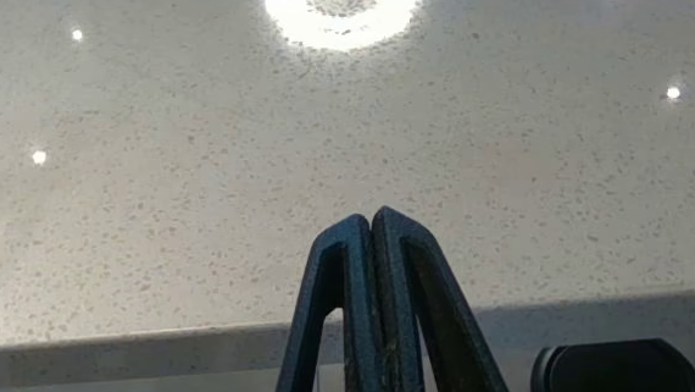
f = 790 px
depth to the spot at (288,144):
47.3 cm
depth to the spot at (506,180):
44.1 cm
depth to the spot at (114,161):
47.1 cm
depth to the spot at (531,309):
38.2 cm
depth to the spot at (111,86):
52.7 cm
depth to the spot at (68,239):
42.5 cm
